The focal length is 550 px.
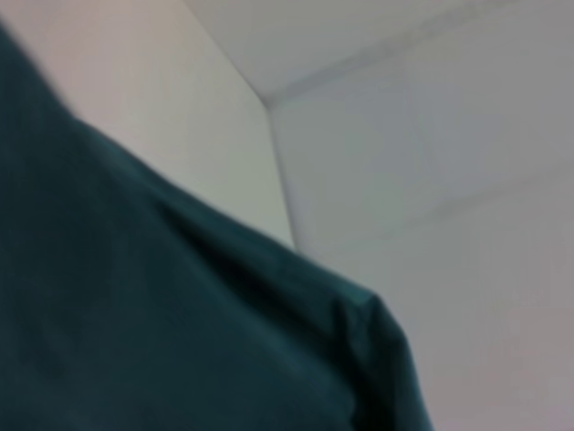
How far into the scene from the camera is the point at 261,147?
3.393 feet

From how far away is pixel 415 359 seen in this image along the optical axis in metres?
0.842

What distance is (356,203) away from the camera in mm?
972

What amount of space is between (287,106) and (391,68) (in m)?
0.217

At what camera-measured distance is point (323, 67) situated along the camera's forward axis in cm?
109.7

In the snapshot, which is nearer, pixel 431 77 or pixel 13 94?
pixel 13 94

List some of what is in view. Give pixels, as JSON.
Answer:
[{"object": "shirt", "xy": [177, 336]}]

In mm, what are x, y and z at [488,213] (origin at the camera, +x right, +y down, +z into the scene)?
(309, -3, 862)

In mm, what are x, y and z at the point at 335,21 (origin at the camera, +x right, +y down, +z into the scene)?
(86, -347, 1004)

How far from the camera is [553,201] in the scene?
2.719 ft

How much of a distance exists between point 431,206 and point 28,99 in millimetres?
634

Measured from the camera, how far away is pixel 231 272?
514 mm

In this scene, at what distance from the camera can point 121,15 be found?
0.689 m

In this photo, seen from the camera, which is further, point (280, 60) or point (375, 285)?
point (280, 60)

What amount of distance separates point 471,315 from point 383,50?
1.692ft

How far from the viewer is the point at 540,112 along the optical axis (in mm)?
879

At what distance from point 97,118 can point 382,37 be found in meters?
0.654

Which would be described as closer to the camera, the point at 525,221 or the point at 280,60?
the point at 525,221
